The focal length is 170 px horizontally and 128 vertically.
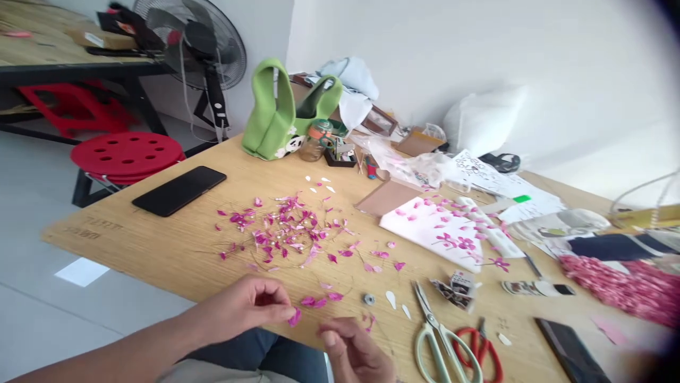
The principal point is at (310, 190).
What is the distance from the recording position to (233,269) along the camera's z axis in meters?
0.285

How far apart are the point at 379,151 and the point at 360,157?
76mm

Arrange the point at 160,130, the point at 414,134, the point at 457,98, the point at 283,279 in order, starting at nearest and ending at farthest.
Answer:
the point at 283,279
the point at 414,134
the point at 457,98
the point at 160,130

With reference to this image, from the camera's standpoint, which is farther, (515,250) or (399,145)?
(399,145)

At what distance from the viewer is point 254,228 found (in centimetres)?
34.3

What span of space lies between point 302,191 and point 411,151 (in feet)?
2.012

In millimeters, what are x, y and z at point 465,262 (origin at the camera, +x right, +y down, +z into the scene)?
(376, 231, 404)

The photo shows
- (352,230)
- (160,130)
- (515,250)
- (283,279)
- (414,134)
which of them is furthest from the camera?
(160,130)

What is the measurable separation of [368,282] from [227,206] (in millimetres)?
357

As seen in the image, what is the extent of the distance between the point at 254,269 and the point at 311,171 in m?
0.359

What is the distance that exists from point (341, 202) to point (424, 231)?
0.744ft

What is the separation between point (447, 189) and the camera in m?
0.650

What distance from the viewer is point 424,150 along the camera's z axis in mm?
730

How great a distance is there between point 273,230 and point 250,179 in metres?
0.185

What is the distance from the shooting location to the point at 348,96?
545mm

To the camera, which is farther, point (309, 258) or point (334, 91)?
point (334, 91)

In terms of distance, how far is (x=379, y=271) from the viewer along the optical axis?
0.343 meters

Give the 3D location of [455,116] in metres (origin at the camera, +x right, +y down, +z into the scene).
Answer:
(0.716, -0.487, 0.822)

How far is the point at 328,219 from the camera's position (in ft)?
1.327

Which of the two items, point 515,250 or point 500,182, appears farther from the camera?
point 500,182

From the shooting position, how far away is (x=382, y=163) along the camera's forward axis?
1.740 ft

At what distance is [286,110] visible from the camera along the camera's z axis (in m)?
0.380

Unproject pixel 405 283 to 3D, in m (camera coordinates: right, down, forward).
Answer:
(0.194, 0.250, 0.339)
